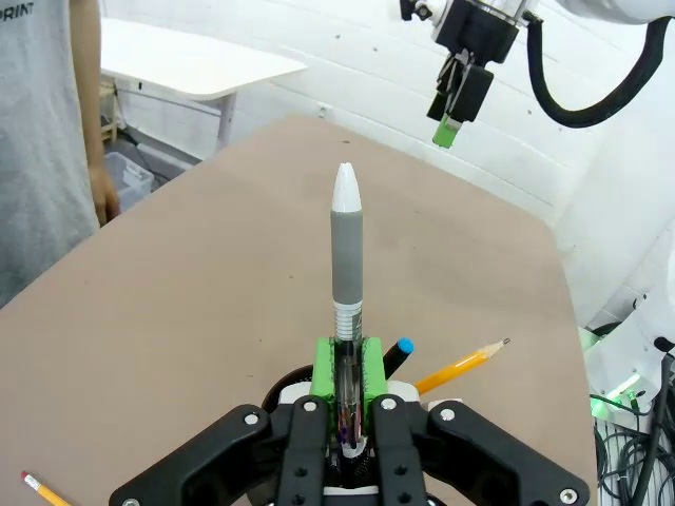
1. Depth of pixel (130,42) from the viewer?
I'd say 93.8 cm.
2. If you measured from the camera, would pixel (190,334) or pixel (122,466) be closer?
Pixel (122,466) sits closer.
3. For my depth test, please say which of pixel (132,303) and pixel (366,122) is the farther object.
Pixel (366,122) sits farther back.
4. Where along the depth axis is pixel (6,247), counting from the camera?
29.6 cm, roughly.
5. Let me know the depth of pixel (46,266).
It's 35.8 cm away.
